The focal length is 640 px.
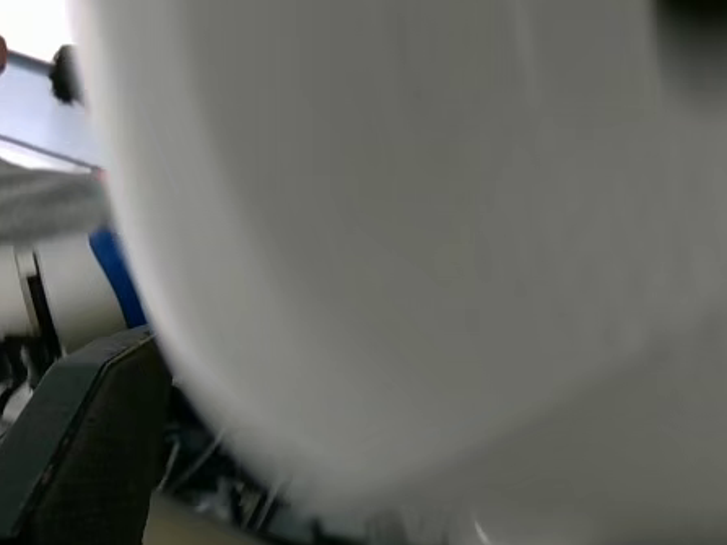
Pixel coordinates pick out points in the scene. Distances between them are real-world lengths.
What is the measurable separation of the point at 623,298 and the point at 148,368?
0.060m

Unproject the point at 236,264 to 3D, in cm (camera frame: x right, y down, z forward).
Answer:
(-1.3, -0.1, 6.6)

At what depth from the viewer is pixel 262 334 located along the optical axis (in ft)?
0.222

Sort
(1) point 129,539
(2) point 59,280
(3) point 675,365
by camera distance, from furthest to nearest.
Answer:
(2) point 59,280
(1) point 129,539
(3) point 675,365

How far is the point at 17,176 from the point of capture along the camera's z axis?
832 mm

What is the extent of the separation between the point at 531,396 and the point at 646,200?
2.3cm

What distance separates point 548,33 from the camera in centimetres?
8.8

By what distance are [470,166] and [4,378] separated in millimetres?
290

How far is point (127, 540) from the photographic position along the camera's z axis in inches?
3.19

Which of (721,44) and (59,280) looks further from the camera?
(59,280)

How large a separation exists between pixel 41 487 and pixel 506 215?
0.178ft

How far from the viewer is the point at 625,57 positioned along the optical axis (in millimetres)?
67

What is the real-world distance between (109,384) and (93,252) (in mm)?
259

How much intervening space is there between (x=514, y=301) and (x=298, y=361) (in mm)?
23

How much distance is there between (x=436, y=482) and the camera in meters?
0.068

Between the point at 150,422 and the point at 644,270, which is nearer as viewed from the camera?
the point at 644,270

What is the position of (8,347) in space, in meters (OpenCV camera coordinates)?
(-0.164, 0.035, 0.287)

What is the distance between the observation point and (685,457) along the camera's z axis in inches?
2.44

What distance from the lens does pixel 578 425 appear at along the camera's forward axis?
2.34 inches

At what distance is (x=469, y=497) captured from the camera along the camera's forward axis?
0.066 m

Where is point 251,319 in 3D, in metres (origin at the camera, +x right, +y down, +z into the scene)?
(-0.012, 0.005, 0.068)

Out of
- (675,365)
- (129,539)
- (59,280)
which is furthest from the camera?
(59,280)

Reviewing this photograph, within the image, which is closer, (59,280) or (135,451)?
(135,451)
